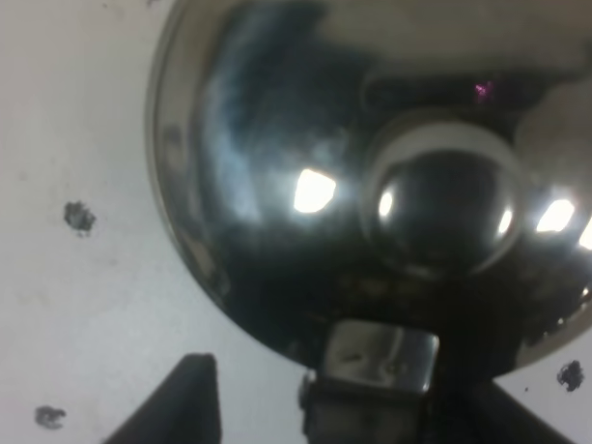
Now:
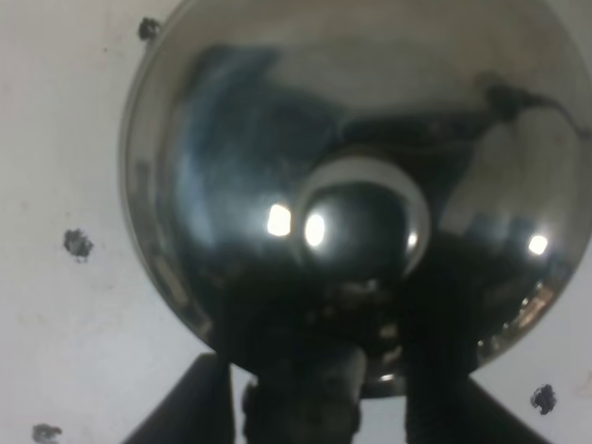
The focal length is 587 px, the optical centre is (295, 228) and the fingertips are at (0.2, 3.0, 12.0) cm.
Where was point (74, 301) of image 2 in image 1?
[77, 278]
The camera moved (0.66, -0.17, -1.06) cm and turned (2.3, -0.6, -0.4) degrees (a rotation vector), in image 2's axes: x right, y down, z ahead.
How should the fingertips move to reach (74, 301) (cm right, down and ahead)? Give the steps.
Same point in image 1: (77, 278)
Lens distortion: small
Without the rotation = (77, 278) rotated by (-2.3, 0.6, 0.4) degrees = (83, 300)
Disparity in x = 83 - 74 = 9 px, too small to triangulate
Depth ≈ 19.6 cm
Right of the camera = (x - centre x) × depth / focal length = (74 - 295) × 19.6 / 587 = -7.4 cm
Down from the camera = (y - centre y) × depth / focal length = (301 - 228) × 19.6 / 587 = 2.4 cm
From the fingertips = (right, down, depth) - fingertips = (-7.4, 2.4, 19.6) - (0.2, 3.0, 12.0) = (-7.6, -0.6, 7.6) cm
Is that point where the fingertips would close? no
